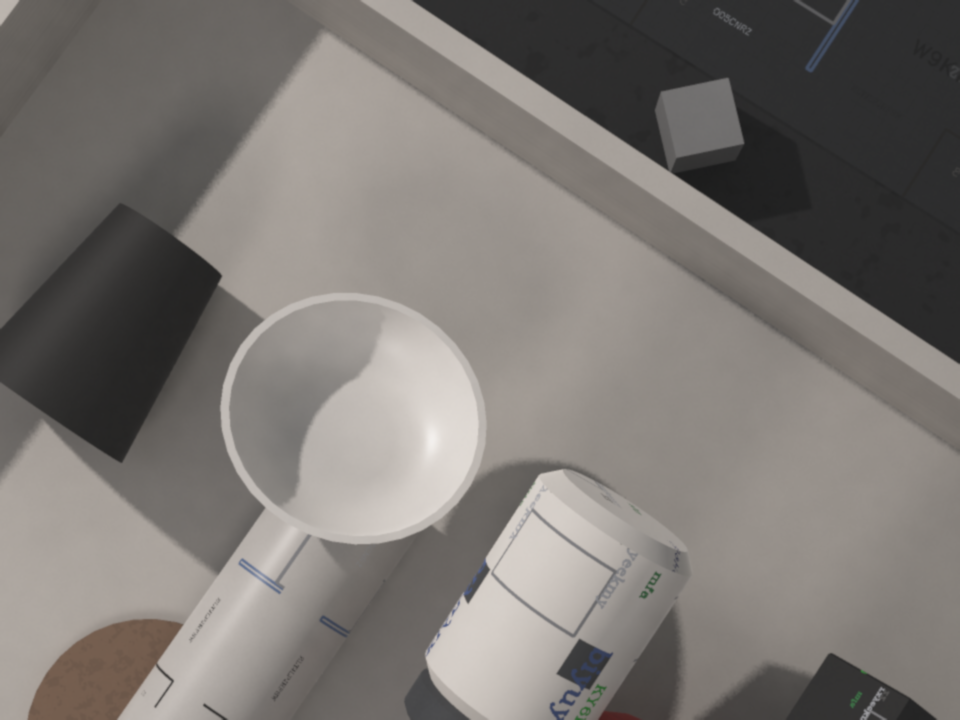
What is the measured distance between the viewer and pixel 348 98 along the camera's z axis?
31.71 inches

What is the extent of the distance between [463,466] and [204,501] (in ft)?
0.41

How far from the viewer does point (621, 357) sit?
79.0cm

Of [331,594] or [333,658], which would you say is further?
[333,658]

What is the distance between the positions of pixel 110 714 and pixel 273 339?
167 mm

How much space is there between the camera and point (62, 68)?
807mm

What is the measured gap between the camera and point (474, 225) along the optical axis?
2.618 feet

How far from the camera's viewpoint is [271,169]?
31.54 inches

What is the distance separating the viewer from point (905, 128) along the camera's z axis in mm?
1455

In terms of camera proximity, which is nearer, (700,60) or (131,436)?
(131,436)

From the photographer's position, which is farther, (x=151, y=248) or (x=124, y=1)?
(x=124, y=1)

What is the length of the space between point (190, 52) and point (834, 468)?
0.31 m

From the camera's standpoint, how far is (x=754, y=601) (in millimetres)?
777

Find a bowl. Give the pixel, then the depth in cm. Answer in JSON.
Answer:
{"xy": [353, 418], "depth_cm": 73.0}

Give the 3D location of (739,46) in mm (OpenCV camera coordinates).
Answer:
(192, -232, 1464)

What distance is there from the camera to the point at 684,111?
780 millimetres

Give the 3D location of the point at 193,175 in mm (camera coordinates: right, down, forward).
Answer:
(-116, -75, 801)

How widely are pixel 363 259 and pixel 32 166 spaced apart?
140 millimetres
